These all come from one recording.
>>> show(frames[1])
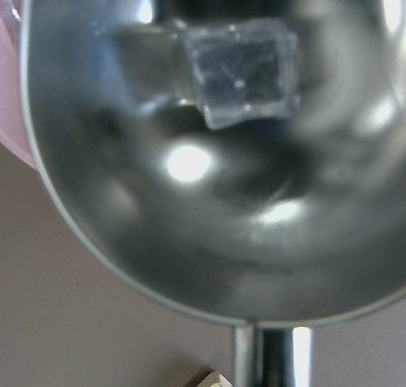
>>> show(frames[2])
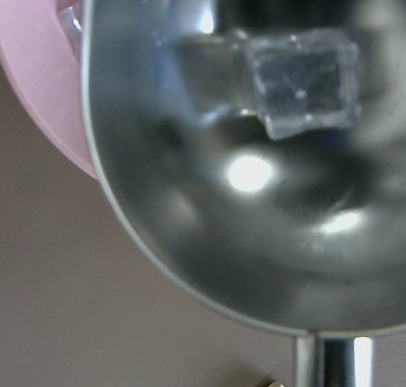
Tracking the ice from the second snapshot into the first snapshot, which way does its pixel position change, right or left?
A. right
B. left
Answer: B
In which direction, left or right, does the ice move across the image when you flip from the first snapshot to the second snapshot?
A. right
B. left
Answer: A
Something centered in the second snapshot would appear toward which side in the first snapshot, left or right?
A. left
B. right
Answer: A
